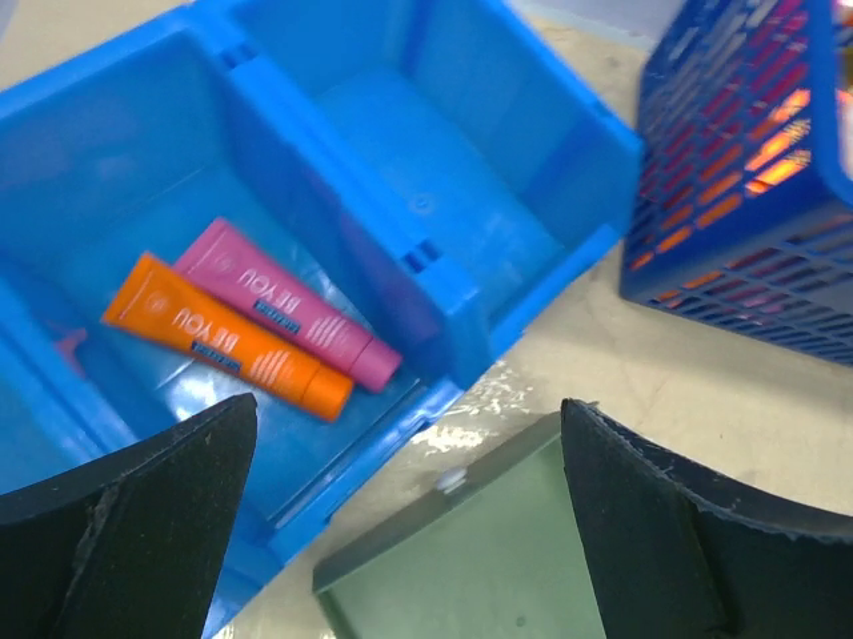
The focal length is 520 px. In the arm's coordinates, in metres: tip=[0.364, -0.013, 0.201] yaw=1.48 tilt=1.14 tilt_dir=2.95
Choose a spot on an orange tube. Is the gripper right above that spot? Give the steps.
Orange tube: pixel (157, 306)
Where the gripper would land: (360, 441)
Error right in the image ≈ -0.119 m
Error up in the image ≈ 0.076 m
Image right, in the arm's axes = (cos(yaw), sin(yaw)) = (cos(1.48), sin(1.48)) = (0.091, 0.996)
Image up, in the arm's axes = (-sin(yaw), cos(yaw)) = (-0.996, 0.091)
Move = error right × image right + error up × image up = -0.119 × (0.091, 0.996) + 0.076 × (-0.996, 0.091) = (-0.087, -0.112) m
Goal = tip + move = (0.364, -0.013) + (-0.087, -0.112) = (0.277, -0.125) m
Length of the move = √((-0.087)² + (-0.112)²) = 0.142 m
Lined up (within 0.02 m)? 0.142 ≥ 0.02, so no
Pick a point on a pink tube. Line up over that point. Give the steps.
Pink tube: pixel (223, 262)
Where the gripper would land: (360, 441)
Error right in the image ≈ -0.087 m
Error up in the image ≈ 0.109 m
Image right, in the arm's axes = (cos(yaw), sin(yaw)) = (cos(1.48), sin(1.48)) = (0.091, 0.996)
Image up, in the arm's axes = (-sin(yaw), cos(yaw)) = (-0.996, 0.091)
Move = error right × image right + error up × image up = -0.087 × (0.091, 0.996) + 0.109 × (-0.996, 0.091) = (-0.116, -0.077) m
Goal = tip + move = (0.364, -0.013) + (-0.116, -0.077) = (0.248, -0.090) m
Length of the move = √((-0.116)² + (-0.077)²) = 0.139 m
Lined up already (within 0.02 m)? 0.139 ≥ 0.02, so no
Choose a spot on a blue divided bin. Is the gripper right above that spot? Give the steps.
Blue divided bin: pixel (407, 149)
Where the gripper would land: (360, 441)
Error right in the image ≈ 0.029 m
Error up in the image ≈ 0.215 m
Image right, in the arm's axes = (cos(yaw), sin(yaw)) = (cos(1.48), sin(1.48)) = (0.091, 0.996)
Image up, in the arm's axes = (-sin(yaw), cos(yaw)) = (-0.996, 0.091)
Move = error right × image right + error up × image up = 0.029 × (0.091, 0.996) + 0.215 × (-0.996, 0.091) = (-0.212, 0.048) m
Goal = tip + move = (0.364, -0.013) + (-0.212, 0.048) = (0.152, 0.035) m
Length of the move = √((-0.212)² + 0.048²) = 0.217 m
Lined up (within 0.02 m)? 0.217 ≥ 0.02, so no
